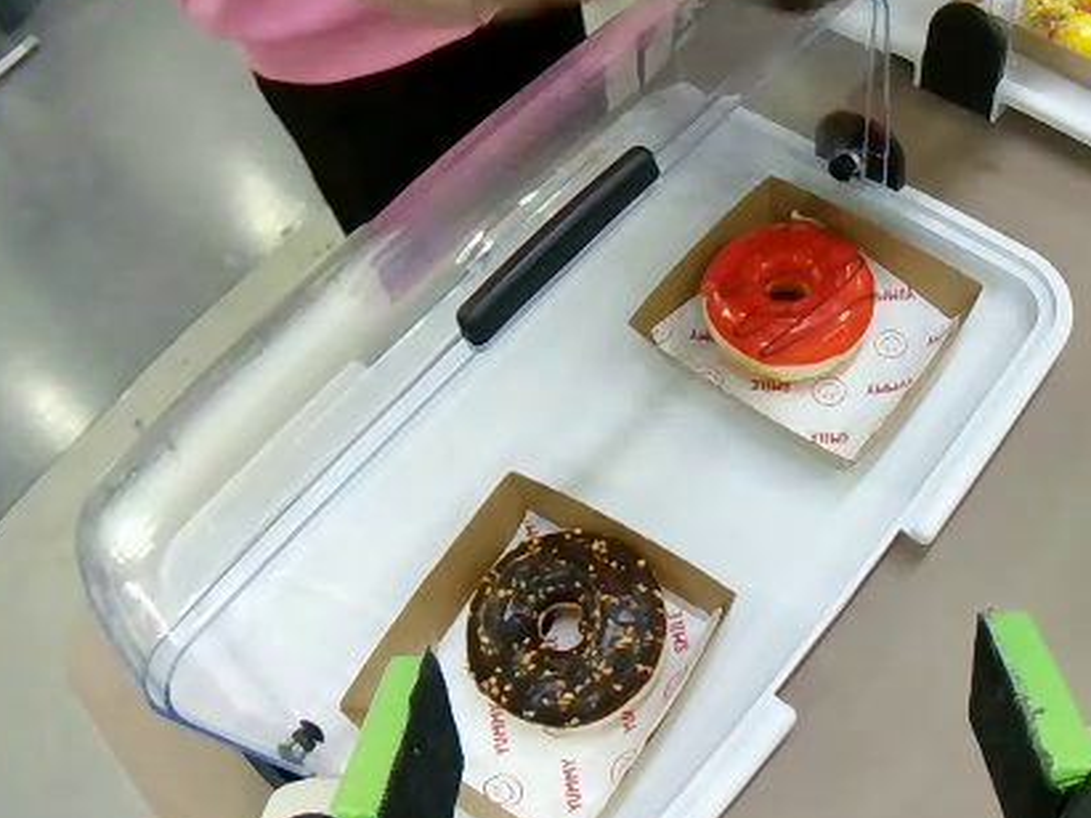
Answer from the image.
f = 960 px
Query: Would you mind estimating how wide the red-glazed donut at <789, 288> is?
Result: About 8.9 centimetres, judging by the image.
Query: Find the depth of the red-glazed donut at <789, 288>.
Result: Roughly 51.3 centimetres from the viewpoint.
